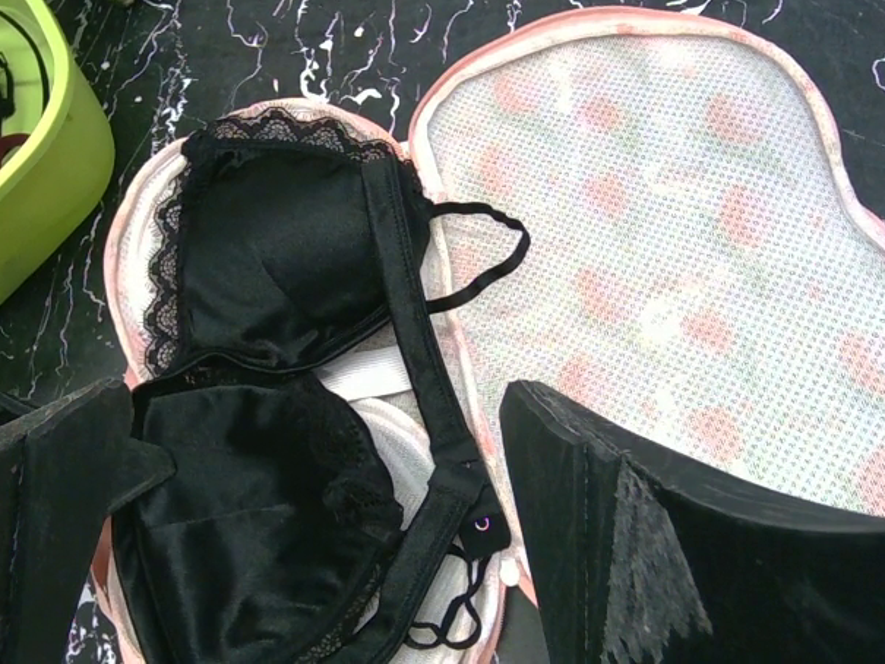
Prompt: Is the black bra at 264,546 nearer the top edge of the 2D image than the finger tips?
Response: No.

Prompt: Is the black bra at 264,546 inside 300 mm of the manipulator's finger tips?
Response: Yes.

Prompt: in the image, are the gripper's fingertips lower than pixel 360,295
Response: Yes.

